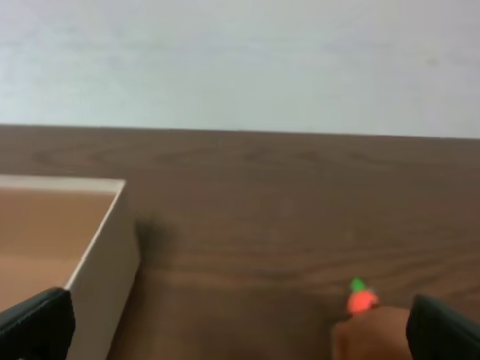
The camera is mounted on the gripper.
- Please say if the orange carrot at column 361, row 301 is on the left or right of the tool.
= right
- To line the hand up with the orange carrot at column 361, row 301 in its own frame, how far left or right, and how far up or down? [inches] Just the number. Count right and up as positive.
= 3.9, -4.8
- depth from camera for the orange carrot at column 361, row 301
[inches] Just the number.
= 10.9
